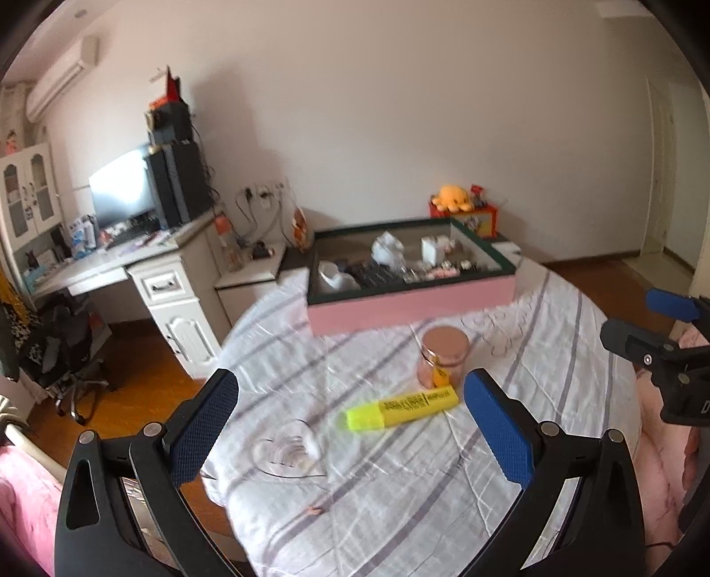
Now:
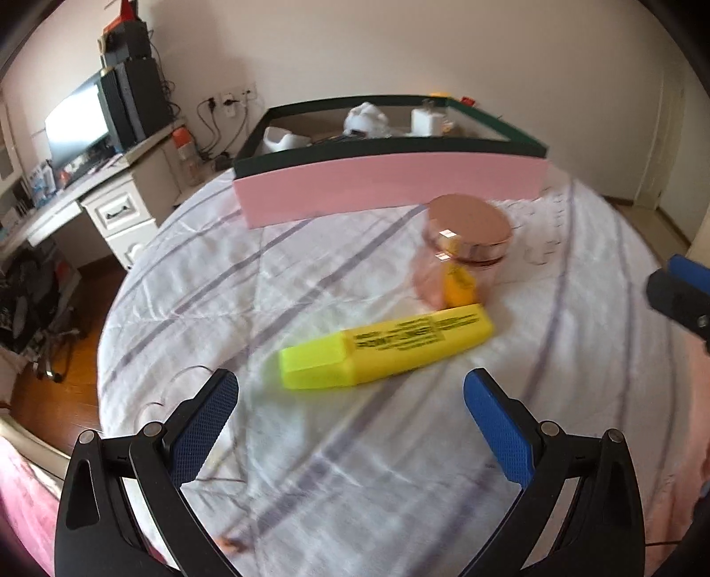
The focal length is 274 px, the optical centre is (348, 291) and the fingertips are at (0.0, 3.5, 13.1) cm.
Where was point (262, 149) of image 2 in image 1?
[322, 284]
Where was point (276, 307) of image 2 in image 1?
[339, 389]
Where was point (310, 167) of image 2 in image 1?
[354, 301]
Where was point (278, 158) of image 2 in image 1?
[334, 295]
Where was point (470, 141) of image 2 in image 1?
[459, 277]
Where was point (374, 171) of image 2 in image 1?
[395, 302]
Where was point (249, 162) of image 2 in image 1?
[315, 297]
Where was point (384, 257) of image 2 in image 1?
[401, 360]
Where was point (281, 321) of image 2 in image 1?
[343, 396]
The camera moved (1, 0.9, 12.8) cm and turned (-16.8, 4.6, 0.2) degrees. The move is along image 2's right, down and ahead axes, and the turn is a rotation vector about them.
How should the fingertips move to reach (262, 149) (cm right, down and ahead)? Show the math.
In image 1: (322, 284)
Lens distortion: too large to triangulate
Depth by eye: about 22.0 cm
Right of the camera: about -7.9 cm
Down from the camera: about -13.1 cm
From the fingertips = (right, down, depth) - fingertips = (-7.9, -13.1, 22.0) - (0.0, 3.5, 13.1) = (-7.9, -16.6, 8.9) cm
Between the fingers? no
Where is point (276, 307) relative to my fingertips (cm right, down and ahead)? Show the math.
In image 1: (339, 389)
Lens distortion: small
Without the rotation = (339, 389) rotated by (16.8, -4.6, -0.2) degrees = (318, 305)
Shift in x = 318 - 276 = 42 px
Pixels from centre = 318 - 348 = -30 px
Depth = (focal length * move right - pixels from centre * move ahead) / shift = (274 * 1 - (-30) * 12.8) / 42 = (274 - (-384)) / 42 = 658 / 42 = 15.7 cm
Right of the camera = (x - centre x) * depth / focal length = (276 - 348) * 15.7 / 274 = -4.1 cm
Down from the camera = (y - centre y) * depth / focal length = (307 - 291) * 15.7 / 274 = 0.9 cm
From the fingertips = (right, down, depth) - fingertips = (-4.1, 0.9, 15.7) - (0.0, 3.5, 13.1) = (-4.1, -2.6, 2.6) cm
Between the fingers? no
